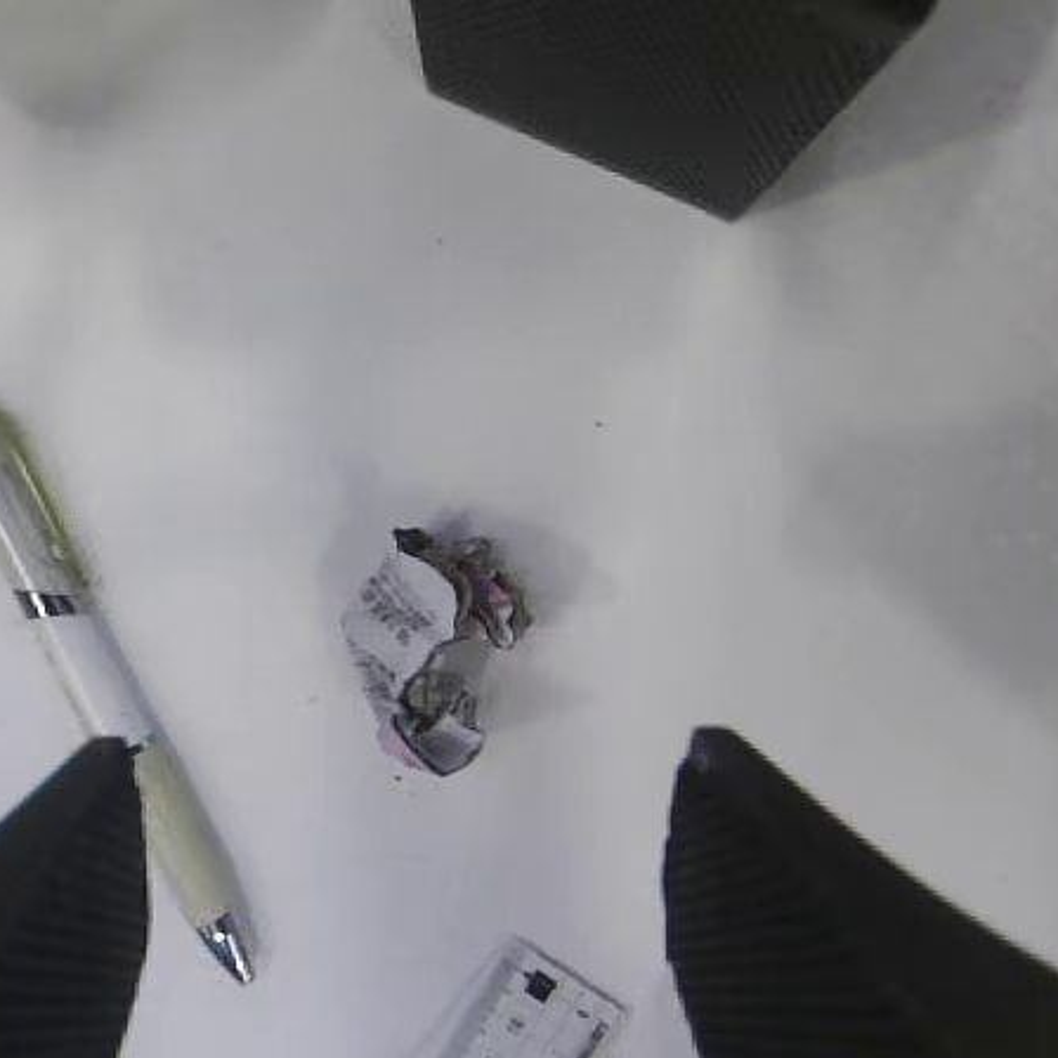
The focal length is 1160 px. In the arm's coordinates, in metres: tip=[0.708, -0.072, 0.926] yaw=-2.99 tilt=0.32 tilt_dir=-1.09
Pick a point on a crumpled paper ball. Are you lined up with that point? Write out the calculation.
Crumpled paper ball: pixel (438, 643)
Where the gripper would land: (443, 589)
Error right in the picture ≈ -0.002 m
Error up in the picture ≈ -0.011 m
Picture right, in the arm's axes = (cos(yaw), sin(yaw)) = (cos(-2.99), sin(-2.99)) = (-0.989, -0.151)
Picture up, in the arm's axes = (-sin(yaw), cos(yaw)) = (0.151, -0.989)
Move = error right × picture right + error up × picture up = -0.002 × (-0.989, -0.151) + (-0.011) × (0.151, -0.989) = (0.000, 0.011) m
Target = tip + move = (0.708, -0.072) + (0.000, 0.011) = (0.708, -0.061) m
Distance to move = √(0.000² + 0.011²) = 0.011 m
Lined up (within 0.02 m)? 0.011 < 0.02, so yes
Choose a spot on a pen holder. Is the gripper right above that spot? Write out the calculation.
Pen holder: pixel (664, 83)
Where the gripper would land: (443, 589)
Error right in the picture ≈ 0.035 m
Error up in the picture ≈ 0.086 m
Picture right, in the arm's axes = (cos(yaw), sin(yaw)) = (cos(-2.99), sin(-2.99)) = (-0.989, -0.151)
Picture up, in the arm's axes = (-sin(yaw), cos(yaw)) = (0.151, -0.989)
Move = error right × picture right + error up × picture up = 0.035 × (-0.989, -0.151) + 0.086 × (0.151, -0.989) = (-0.022, -0.090) m
Target = tip + move = (0.708, -0.072) + (-0.022, -0.090) = (0.686, -0.162) m
Distance to move = √((-0.022)² + (-0.090)²) = 0.093 m
Lined up (within 0.02 m)? 0.093 ≥ 0.02, so no
